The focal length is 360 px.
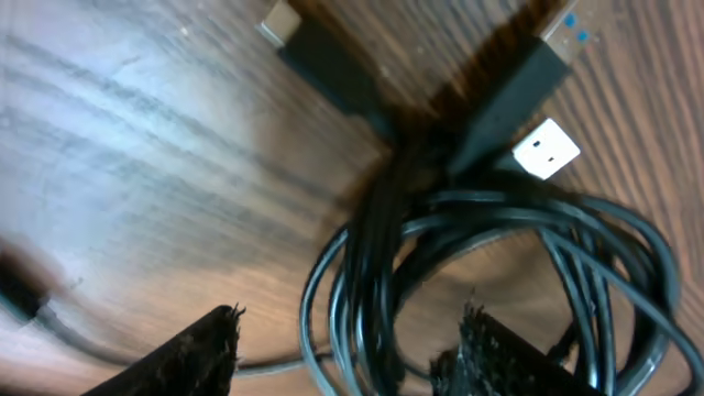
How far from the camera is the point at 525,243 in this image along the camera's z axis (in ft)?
0.47

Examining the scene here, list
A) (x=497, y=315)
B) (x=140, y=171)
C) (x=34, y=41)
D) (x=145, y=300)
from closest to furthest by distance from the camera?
(x=34, y=41) < (x=140, y=171) < (x=145, y=300) < (x=497, y=315)

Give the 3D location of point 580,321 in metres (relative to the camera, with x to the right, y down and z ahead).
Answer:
(0.074, 0.040, 0.115)

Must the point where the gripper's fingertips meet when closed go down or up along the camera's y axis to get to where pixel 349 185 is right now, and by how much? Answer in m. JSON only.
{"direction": "up", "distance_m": 0.038}

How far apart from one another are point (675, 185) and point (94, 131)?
191 mm

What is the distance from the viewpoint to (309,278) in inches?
5.36

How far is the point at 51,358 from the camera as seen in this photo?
16.5 centimetres

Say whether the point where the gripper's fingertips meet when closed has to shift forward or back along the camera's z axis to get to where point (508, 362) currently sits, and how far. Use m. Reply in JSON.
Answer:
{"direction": "back", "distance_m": 0.026}

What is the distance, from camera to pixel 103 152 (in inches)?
3.93

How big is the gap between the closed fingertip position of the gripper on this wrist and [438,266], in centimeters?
3.1

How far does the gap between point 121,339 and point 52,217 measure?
0.247ft

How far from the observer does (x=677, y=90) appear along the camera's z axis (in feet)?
0.34

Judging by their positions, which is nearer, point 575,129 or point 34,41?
point 34,41

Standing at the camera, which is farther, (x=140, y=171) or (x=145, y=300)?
(x=145, y=300)

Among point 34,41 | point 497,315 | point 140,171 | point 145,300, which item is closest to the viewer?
point 34,41

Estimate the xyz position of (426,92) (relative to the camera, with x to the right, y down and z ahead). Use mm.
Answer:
(20, -29, 97)

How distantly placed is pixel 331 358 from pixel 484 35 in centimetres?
16.1

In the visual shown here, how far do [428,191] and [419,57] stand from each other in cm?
3.5

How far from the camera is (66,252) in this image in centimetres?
12.3

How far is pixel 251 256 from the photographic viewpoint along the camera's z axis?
0.13 metres

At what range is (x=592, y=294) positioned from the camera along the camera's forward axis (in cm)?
11.2

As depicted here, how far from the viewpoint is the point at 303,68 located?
87 mm

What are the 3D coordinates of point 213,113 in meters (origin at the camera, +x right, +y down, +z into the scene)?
(-0.037, -0.023, 0.096)

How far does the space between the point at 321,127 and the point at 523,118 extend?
0.174ft

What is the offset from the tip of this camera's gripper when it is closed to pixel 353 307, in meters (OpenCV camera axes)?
(0.001, -0.004, 0.001)

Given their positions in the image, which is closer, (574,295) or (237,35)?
(237,35)

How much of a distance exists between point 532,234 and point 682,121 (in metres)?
0.06
